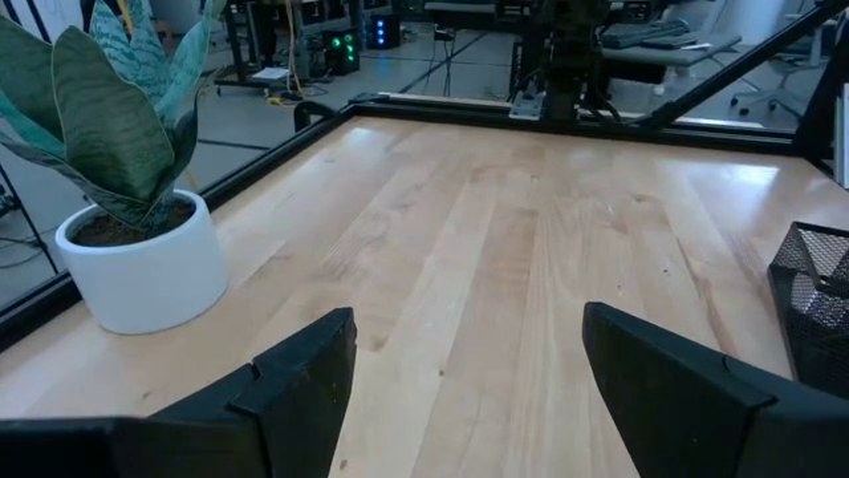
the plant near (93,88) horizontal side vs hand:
Left.
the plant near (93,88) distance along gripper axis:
131 millimeters.
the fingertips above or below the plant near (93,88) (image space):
Below.
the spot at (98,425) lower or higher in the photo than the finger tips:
Lower.
